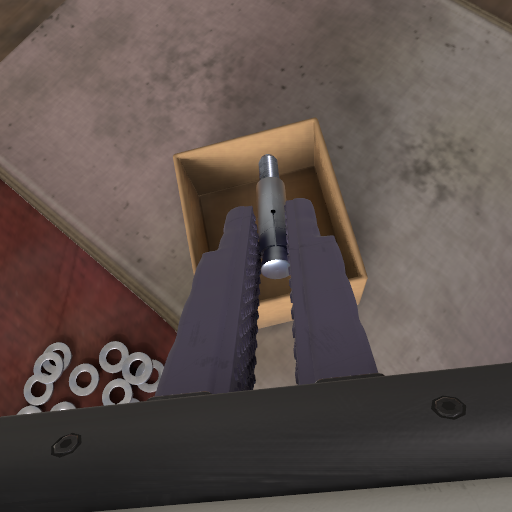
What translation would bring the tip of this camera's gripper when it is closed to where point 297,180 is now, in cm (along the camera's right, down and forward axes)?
(2.1, -4.0, 12.1)

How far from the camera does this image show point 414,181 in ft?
1.05

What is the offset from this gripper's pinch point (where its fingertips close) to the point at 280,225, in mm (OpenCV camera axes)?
(3, -1, -1)

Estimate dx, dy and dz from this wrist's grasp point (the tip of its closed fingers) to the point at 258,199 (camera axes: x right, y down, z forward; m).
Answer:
(-0.006, -0.014, 0.013)

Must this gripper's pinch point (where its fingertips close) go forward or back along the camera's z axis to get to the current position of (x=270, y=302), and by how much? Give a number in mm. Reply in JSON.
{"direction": "forward", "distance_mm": 41}

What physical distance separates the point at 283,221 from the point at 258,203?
0.02 m

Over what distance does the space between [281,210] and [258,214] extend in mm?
11

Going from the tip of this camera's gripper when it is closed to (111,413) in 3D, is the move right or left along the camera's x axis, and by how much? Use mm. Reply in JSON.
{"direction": "left", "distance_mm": 32}

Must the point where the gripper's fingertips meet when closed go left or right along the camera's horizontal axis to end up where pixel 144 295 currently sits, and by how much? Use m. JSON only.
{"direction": "left", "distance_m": 0.081}

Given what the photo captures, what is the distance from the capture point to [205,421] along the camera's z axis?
74 millimetres

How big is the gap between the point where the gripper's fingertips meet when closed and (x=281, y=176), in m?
0.13

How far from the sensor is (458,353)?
0.924 feet

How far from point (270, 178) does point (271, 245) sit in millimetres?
40

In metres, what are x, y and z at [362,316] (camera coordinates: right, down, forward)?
(0.066, 0.038, 0.296)

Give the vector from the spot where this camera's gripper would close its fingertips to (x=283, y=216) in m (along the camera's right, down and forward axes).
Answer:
(0.005, -0.006, 0.004)

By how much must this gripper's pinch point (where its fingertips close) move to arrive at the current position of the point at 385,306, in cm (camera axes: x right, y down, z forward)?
(7.3, 4.4, 8.8)

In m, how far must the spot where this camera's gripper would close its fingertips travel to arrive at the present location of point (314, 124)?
0.10

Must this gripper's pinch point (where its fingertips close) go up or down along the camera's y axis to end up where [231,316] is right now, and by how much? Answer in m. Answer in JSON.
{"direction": "down", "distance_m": 0.028}

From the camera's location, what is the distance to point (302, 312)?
12.0 centimetres

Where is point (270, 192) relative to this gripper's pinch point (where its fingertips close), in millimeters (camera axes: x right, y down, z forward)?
(-1, -17, 11)
